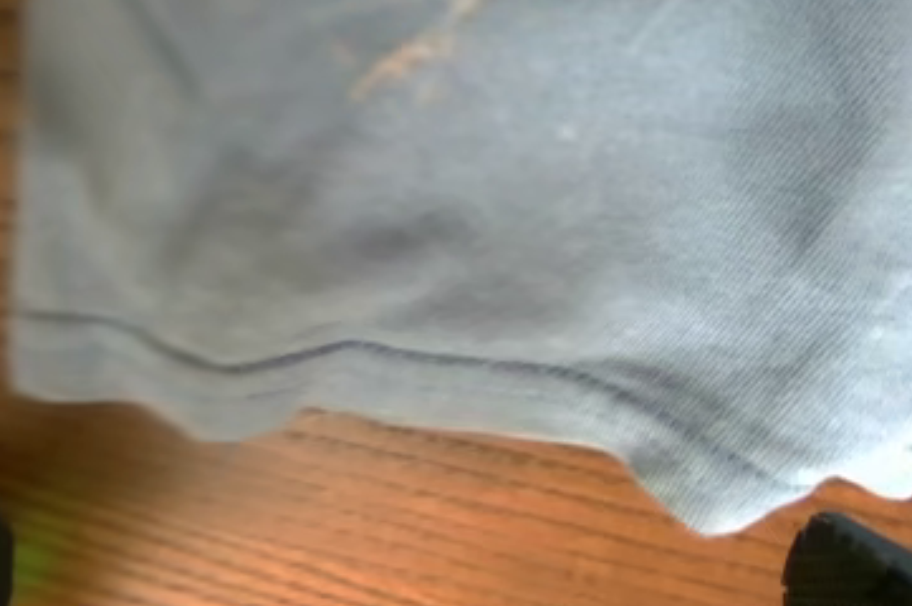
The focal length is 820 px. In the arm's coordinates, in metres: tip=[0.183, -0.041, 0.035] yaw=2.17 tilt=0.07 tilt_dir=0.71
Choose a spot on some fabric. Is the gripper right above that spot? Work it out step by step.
Fabric: at (622, 124)
Spot straight below the gripper: (397, 315)
Offset right in the picture ~ 0.033 m
Offset up in the picture ~ 0.033 m
Picture right, in the arm's axes = (cos(yaw), sin(yaw)) = (cos(2.17), sin(2.17)) = (-0.564, 0.826)
Picture up, in the arm's axes = (-sin(yaw), cos(yaw)) = (-0.826, -0.564)
Move = offset right * picture right + offset up * picture up = 0.033 * (-0.564, 0.826) + 0.033 * (-0.826, -0.564) = (-0.046, 0.009) m
Goal = tip + move = (0.183, -0.041) + (-0.046, 0.009) = (0.137, -0.032) m
Length of the move = sqrt((-0.046)**2 + 0.009**2) = 0.047 m
Lined up (within 0.02 m)? 0.047 >= 0.02, so no
